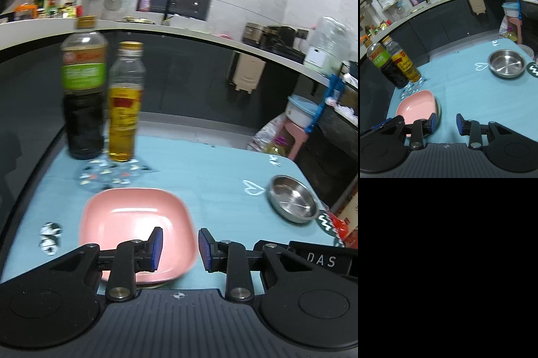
Question: How far does point <417, 63> lie from the point of view of this shot in centimeters? Return JSON.
Answer: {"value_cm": 104.7}

Question: What's nearer the camera in this picture, point <440, 142> or point <418, 101>? Return JSON.
Answer: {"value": "point <440, 142>"}

Question: Is the stainless steel bowl at <507, 63> nearer to the point the photo was taken from than point <405, 89>? Return JSON.
Answer: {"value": true}

Question: Please compare point <430, 26> and point <428, 89> and say which is nearer to the camera. Return JSON.
Answer: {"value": "point <428, 89>"}

Question: How far from the camera would you say point <413, 101> is in centimeters? Return JSON.
Answer: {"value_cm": 29.7}

